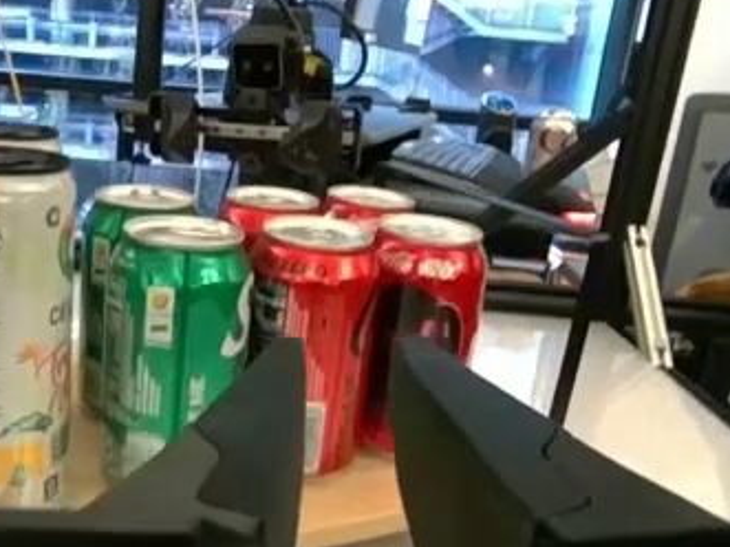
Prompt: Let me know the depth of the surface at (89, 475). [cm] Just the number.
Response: 32.3

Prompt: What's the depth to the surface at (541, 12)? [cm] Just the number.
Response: 363.2

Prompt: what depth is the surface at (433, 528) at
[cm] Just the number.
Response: 8.4

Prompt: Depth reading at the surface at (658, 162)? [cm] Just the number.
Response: 77.1

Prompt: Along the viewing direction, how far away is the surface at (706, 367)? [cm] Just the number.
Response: 83.1

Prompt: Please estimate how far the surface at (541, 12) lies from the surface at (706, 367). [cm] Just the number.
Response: 316.6

